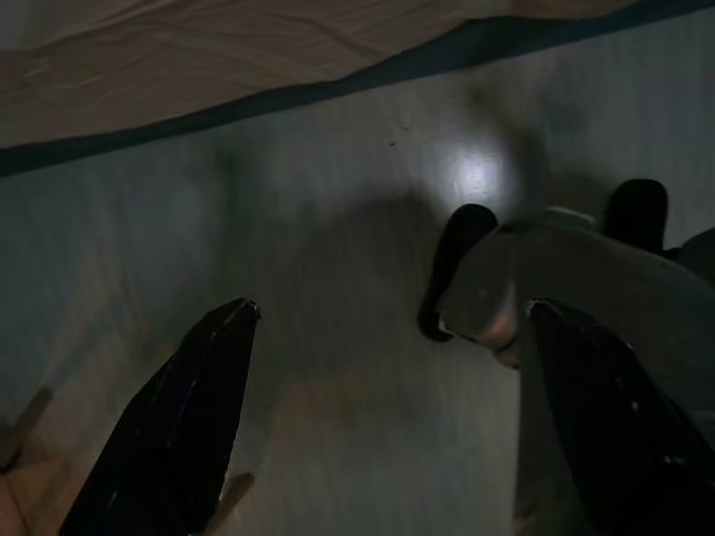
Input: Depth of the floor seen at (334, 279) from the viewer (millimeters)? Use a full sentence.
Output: The floor seen at (334, 279) is at a depth of 615 mm.
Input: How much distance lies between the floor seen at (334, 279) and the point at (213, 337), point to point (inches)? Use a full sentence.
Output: The 3D distance between the floor seen at (334, 279) and the point at (213, 337) comes to 21 in.
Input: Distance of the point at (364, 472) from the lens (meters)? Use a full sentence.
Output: The point at (364, 472) has a depth from the camera of 0.68 m.
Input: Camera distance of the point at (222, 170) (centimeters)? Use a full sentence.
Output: The point at (222, 170) appears at a camera distance of 59 cm.
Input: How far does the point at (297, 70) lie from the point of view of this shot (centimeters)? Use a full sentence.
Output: The point at (297, 70) has a depth from the camera of 37 cm.
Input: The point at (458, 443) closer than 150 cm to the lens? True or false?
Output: True.
